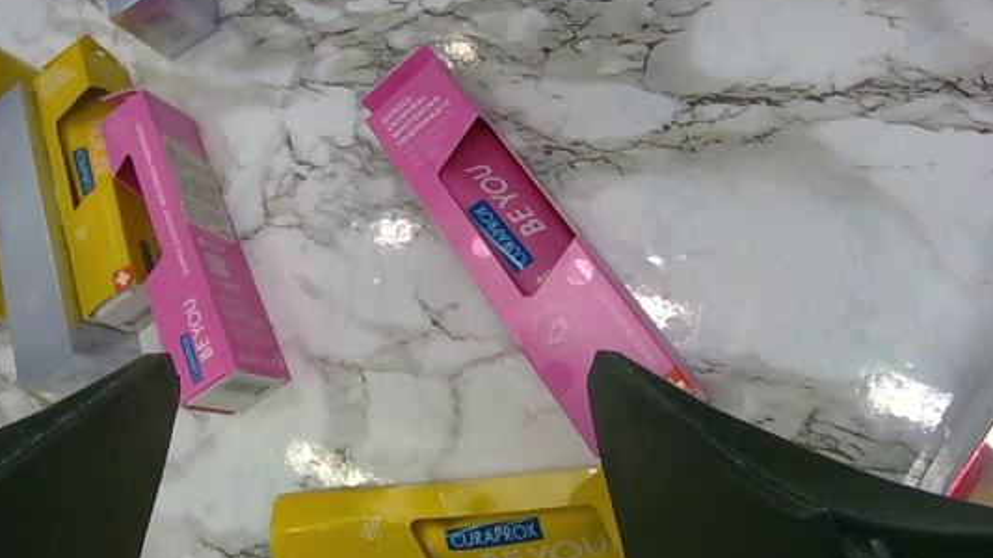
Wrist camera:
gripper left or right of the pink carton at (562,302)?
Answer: left
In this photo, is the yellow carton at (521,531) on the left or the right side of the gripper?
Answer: right
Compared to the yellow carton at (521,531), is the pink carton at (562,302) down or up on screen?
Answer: up
